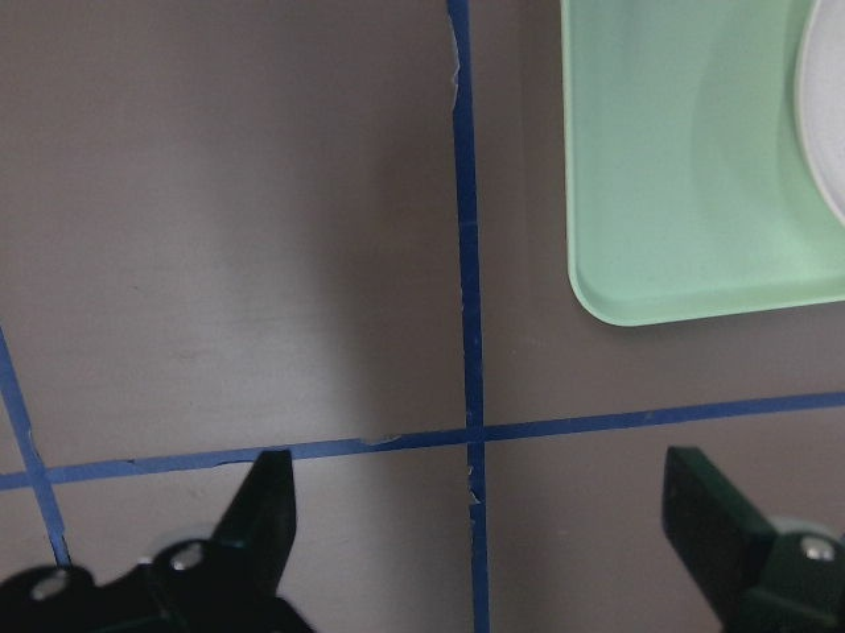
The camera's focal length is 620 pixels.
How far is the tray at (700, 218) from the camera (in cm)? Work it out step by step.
Actual size ≈ 12.4 cm
Edges: (567, 163), (802, 157)
Apparent size = √((802 - 567)² + (163 - 157)²) = 235 px
Depth = focal length · actual size / apparent size = 620 · 12.4 / 235 = 32.7 cm
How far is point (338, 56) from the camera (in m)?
0.282
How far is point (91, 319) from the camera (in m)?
0.310
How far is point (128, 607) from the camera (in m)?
0.095
